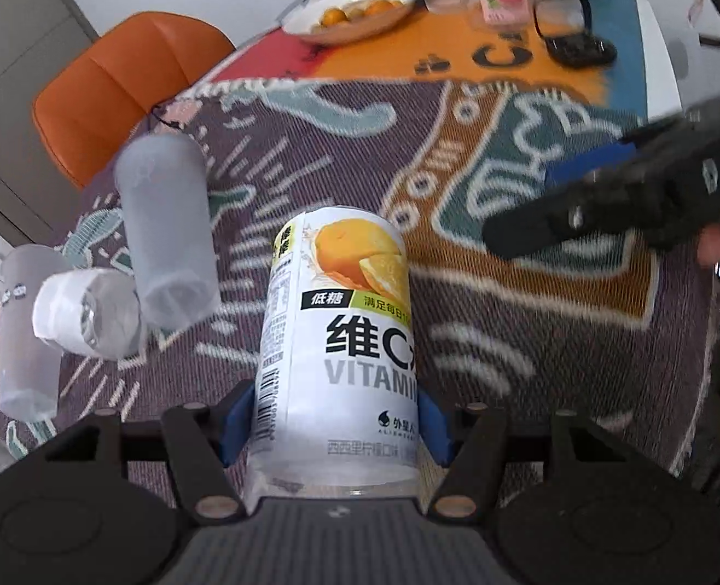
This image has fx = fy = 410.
I'm trying to figure out if the orange chair at x=122, y=84 or the black case at x=580, y=49 is closer to the camera. Which? -> black case
camera to the fruit bowl at x=353, y=10 distance pls
In centimeters, please. Number only. -> 47
What is the distance between the camera and point x=373, y=103 in centimeters? Number only. -> 33
Would you say point x=55, y=65 or point x=126, y=80 is farther from the camera? -> point x=55, y=65
Camera distance of point x=561, y=578 in centimeters? Number only. -> 4
Give me the depth of point x=361, y=247. In centimeters, please. Number only. -> 15
